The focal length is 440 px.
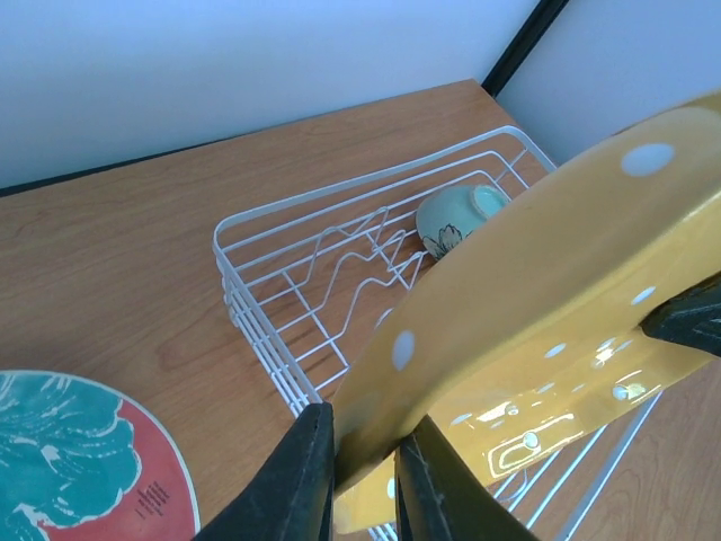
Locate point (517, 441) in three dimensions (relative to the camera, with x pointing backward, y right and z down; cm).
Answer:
(-19.7, 7.2, 7.6)

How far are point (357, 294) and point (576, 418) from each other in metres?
0.28

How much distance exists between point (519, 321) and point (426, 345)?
1.6 centimetres

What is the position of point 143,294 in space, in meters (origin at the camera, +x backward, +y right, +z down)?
(-0.379, -0.184, 0.020)

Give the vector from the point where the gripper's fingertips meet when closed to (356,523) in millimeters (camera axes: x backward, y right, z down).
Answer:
(-45, -1, 46)

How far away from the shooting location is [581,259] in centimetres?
6.3

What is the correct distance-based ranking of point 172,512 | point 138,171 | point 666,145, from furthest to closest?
point 138,171 → point 172,512 → point 666,145

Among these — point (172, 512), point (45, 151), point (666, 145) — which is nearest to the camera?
point (666, 145)

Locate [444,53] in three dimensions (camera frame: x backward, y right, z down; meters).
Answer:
(-0.664, 0.133, -0.331)

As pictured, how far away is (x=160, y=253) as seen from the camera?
0.40 meters

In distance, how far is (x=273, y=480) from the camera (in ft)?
0.20

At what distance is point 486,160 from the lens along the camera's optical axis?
2.188 feet

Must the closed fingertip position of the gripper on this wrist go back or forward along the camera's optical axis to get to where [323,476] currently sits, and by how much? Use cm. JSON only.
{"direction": "back", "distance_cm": 2.2}

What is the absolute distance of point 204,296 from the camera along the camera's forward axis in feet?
1.30

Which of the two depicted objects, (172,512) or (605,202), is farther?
(172,512)

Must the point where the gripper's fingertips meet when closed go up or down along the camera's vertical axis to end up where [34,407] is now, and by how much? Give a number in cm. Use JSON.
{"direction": "down", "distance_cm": 4.8}

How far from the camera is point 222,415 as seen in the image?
35.3 centimetres

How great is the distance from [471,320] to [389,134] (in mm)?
583

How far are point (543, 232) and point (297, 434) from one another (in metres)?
0.05

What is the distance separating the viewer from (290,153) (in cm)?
52.7

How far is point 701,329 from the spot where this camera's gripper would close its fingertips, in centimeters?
13.7

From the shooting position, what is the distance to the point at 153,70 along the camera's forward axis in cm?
39.0

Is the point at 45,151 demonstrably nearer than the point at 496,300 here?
No

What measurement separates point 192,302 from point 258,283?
2.49 inches

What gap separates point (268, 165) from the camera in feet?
1.66

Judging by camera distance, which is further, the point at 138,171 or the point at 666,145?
the point at 138,171

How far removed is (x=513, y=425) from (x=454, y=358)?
0.14 meters
